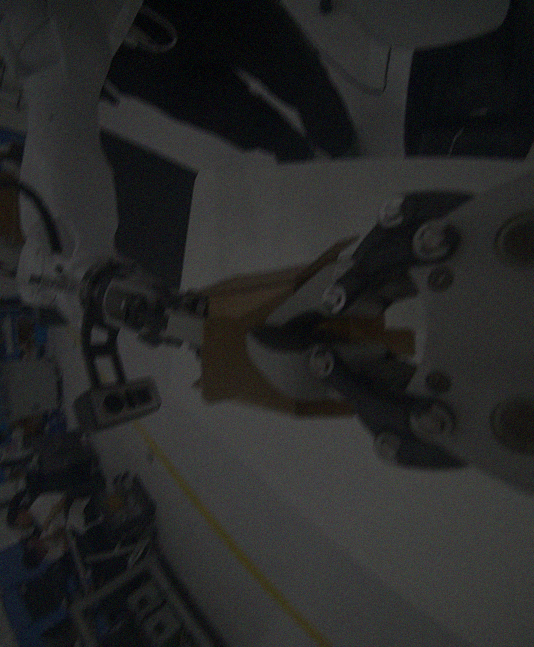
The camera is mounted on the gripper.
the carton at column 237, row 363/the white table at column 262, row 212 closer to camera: carton
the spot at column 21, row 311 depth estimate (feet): 15.6
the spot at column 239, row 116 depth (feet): 2.3
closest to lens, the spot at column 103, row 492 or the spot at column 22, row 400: spot at column 103, row 492
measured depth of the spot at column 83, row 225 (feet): 0.8
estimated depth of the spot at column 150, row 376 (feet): 7.3
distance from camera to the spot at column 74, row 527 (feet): 7.3
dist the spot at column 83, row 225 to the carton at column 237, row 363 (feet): 0.8
